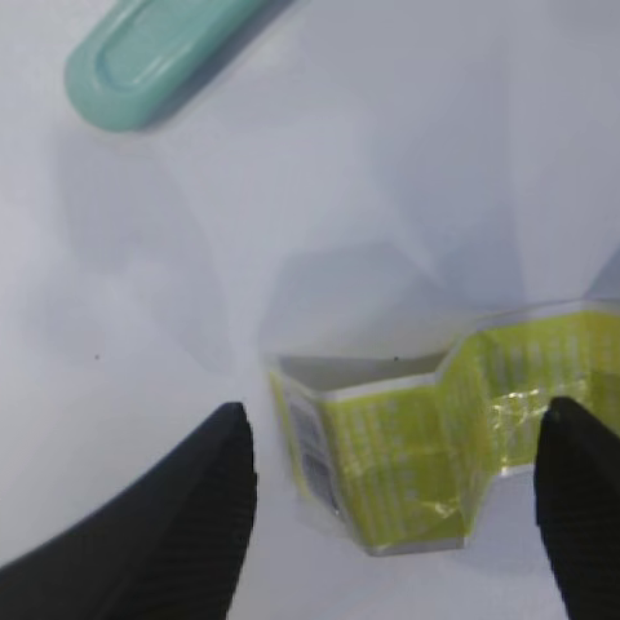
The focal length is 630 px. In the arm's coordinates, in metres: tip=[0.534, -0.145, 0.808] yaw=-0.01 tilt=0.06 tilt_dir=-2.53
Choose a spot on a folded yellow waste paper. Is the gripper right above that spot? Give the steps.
Folded yellow waste paper: pixel (523, 413)
Where the gripper would land: (390, 419)
Offset right in the image ≈ 0.028 m
Offset up in the image ≈ -0.007 m
Image right, in the arm's axes = (cos(yaw), sin(yaw)) = (cos(-0.01), sin(-0.01)) = (1.000, -0.010)
Image up, in the arm's axes = (-sin(yaw), cos(yaw)) = (0.010, 1.000)
Move = offset right * image right + offset up * image up = 0.028 * (1.000, -0.010) + (-0.007) * (0.010, 1.000) = (0.028, -0.007) m
Target = tip + move = (0.534, -0.145) + (0.028, -0.007) = (0.562, -0.152) m
Distance to move = sqrt(0.028^2 + (-0.007)^2) = 0.029 m
Lined up (within 0.02 m)? 0.029 >= 0.02, so no
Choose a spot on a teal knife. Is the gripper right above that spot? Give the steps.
Teal knife: pixel (150, 58)
Where the gripper would land: (390, 419)
Offset right in the image ≈ -0.041 m
Offset up in the image ≈ 0.063 m
Image right, in the arm's axes = (cos(yaw), sin(yaw)) = (cos(-0.01), sin(-0.01)) = (1.000, -0.010)
Image up, in the arm's axes = (-sin(yaw), cos(yaw)) = (0.010, 1.000)
Move = offset right * image right + offset up * image up = -0.041 * (1.000, -0.010) + 0.063 * (0.010, 1.000) = (-0.040, 0.063) m
Target = tip + move = (0.534, -0.145) + (-0.040, 0.063) = (0.494, -0.082) m
Distance to move = sqrt((-0.040)^2 + 0.063^2) = 0.075 m
Lined up (within 0.02 m)? 0.075 >= 0.02, so no
